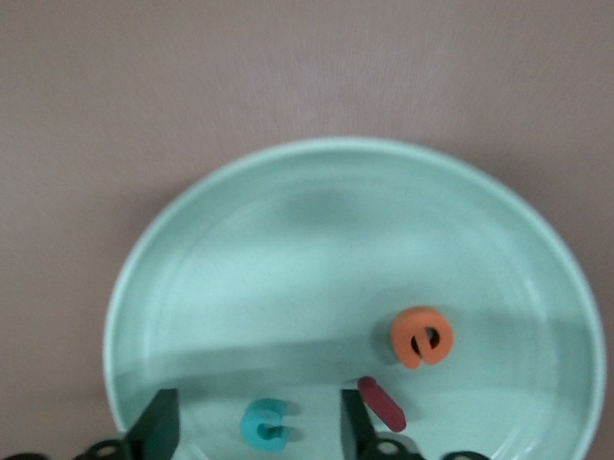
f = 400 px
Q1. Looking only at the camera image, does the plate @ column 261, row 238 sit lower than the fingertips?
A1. No.

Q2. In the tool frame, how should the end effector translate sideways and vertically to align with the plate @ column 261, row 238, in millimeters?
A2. 1 mm right / 68 mm up.

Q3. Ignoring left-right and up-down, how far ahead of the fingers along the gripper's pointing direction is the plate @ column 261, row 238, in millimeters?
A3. 9 mm.

